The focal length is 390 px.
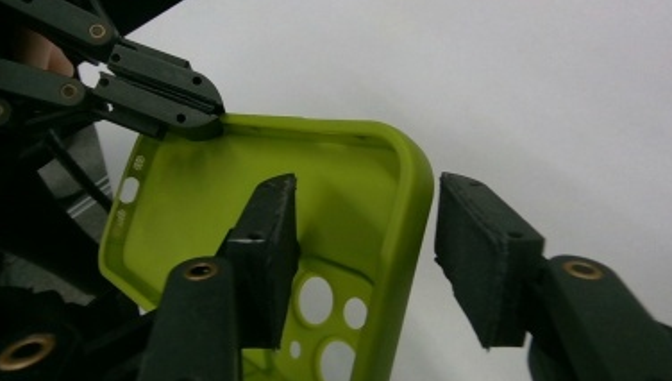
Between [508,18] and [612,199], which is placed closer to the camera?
[612,199]

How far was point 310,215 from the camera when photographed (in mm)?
111

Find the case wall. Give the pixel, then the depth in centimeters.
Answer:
(408, 235), 8.2 centimeters

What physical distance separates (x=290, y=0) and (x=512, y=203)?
30.9cm

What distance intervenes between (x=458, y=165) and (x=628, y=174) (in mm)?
86

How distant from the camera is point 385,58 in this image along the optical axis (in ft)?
1.01

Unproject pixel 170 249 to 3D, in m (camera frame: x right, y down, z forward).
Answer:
(-0.067, 0.024, 0.157)

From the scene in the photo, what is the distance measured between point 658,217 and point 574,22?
15.2 cm

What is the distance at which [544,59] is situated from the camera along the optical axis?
258 mm

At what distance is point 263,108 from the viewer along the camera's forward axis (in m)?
0.32

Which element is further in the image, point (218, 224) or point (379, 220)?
point (218, 224)

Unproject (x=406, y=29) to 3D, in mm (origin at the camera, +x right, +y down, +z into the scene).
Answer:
(59, -133, 318)

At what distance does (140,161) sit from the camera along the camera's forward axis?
179 mm

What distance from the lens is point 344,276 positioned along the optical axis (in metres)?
0.10

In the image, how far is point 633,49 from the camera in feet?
0.79

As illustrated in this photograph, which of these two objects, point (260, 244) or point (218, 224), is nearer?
point (260, 244)

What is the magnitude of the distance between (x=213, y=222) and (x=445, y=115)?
0.585 ft

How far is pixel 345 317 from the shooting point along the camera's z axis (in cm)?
9.9
